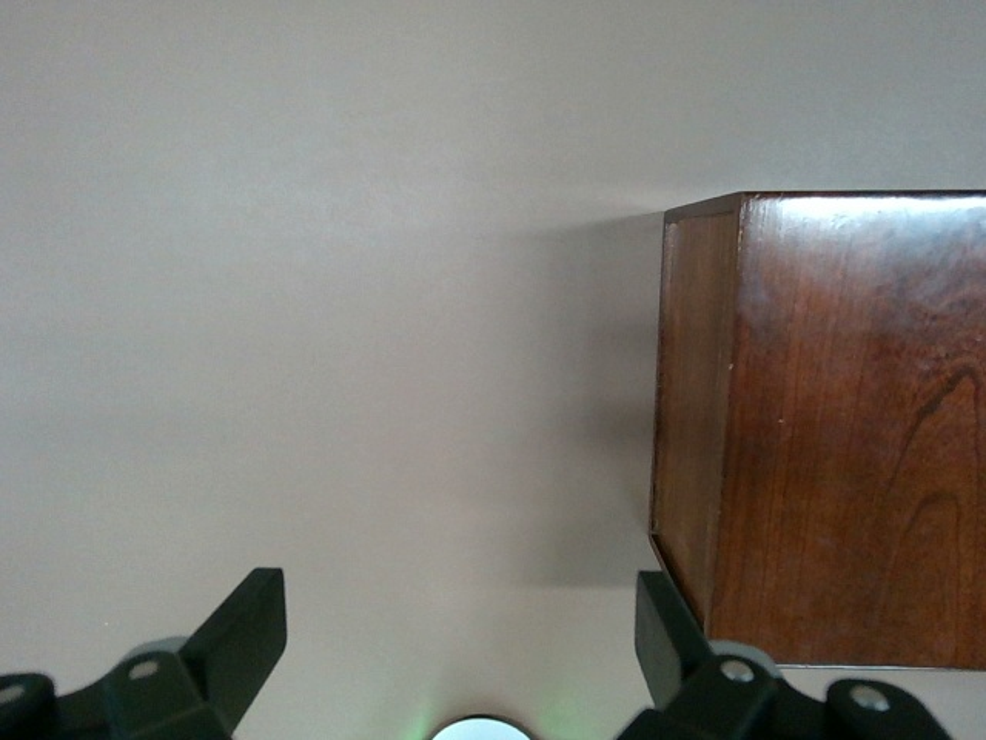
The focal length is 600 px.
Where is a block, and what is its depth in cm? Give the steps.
Position in the image: (820, 492)
Endpoints: (818, 193), (818, 663)
Apparent span = 663 - 193 = 470 px
Actual span ~ 33.9 cm
Depth = focal length * actual span / apparent span = 600 * 33.9 / 470 = 43.3 cm
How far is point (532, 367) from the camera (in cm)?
61.9
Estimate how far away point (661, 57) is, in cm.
55.3
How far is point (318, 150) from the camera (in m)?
0.583
